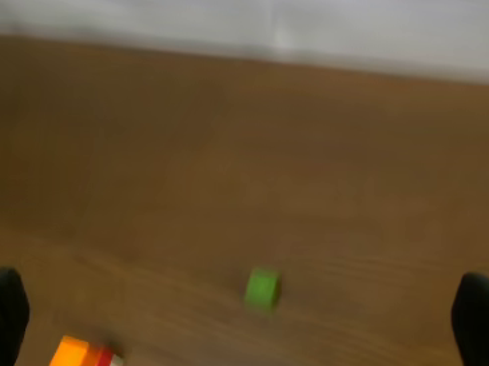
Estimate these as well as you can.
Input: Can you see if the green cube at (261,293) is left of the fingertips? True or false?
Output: false
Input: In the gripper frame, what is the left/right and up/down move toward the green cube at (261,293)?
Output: right 1 inch, then down 9 inches
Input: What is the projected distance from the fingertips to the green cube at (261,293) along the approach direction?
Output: about 9 inches
